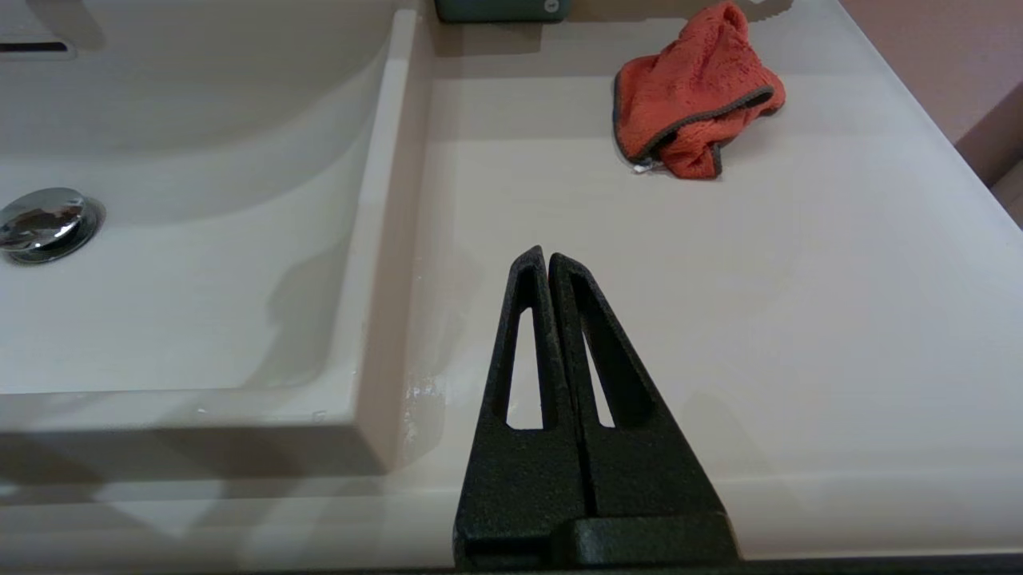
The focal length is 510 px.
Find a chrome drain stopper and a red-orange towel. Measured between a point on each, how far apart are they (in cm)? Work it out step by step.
Chrome drain stopper: at (39, 221), depth: about 40.2 cm
Red-orange towel: at (693, 120), depth: about 31.9 cm
Gap in the image plane: about 49.6 cm
Depth gap = 40.2 - 31.9 = 8.3 cm
Straight-line distance = sqrt(gap in the image plane^2 + depth gap^2) = sqrt(49.6^2 + 8.3^2) = 50.3 cm
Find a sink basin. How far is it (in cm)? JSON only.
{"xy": [183, 303], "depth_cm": 33.9}
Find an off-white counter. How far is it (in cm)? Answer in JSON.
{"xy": [719, 303], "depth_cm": 28.3}
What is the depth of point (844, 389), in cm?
25.2
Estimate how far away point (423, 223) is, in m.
0.318
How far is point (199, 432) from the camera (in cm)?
19.1
